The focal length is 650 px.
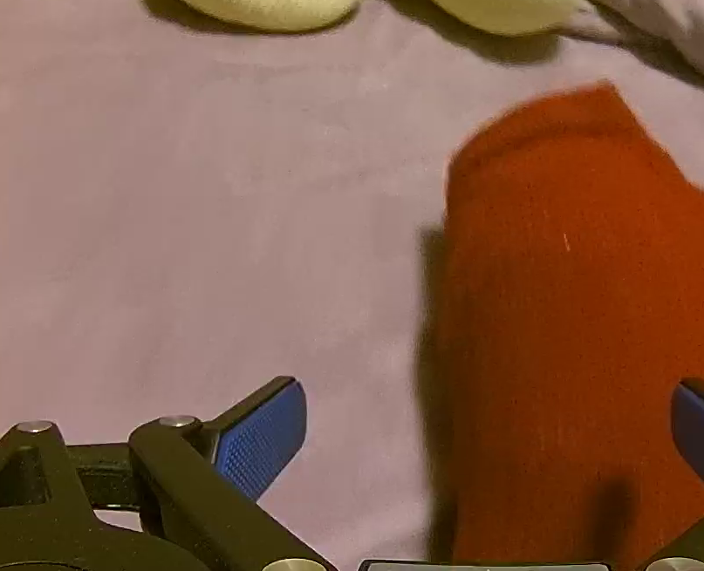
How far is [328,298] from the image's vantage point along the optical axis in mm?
302

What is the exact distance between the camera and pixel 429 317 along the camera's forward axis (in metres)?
0.31

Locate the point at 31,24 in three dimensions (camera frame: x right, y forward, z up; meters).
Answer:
(-0.226, 0.380, 0.166)

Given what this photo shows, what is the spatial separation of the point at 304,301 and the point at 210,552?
22.6 cm

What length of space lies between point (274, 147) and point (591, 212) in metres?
0.19

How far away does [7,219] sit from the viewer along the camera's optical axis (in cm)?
29.1

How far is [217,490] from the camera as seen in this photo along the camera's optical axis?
8.5 cm

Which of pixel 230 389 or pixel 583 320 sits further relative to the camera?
pixel 230 389

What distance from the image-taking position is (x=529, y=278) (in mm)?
227

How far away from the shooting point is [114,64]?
0.38 m

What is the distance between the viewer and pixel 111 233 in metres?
0.30

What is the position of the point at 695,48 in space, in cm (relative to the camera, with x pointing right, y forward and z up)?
(29.9, 49.2, 21.0)

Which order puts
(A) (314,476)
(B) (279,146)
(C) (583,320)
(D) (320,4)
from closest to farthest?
(C) (583,320) → (A) (314,476) → (B) (279,146) → (D) (320,4)

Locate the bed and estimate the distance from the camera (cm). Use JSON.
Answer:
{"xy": [48, 211], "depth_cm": 30.0}

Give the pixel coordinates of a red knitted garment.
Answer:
(598, 298)

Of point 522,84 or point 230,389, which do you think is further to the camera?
point 522,84

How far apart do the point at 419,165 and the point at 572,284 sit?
0.17 metres

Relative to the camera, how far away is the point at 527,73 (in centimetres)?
45.8

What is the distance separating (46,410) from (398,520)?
0.477ft
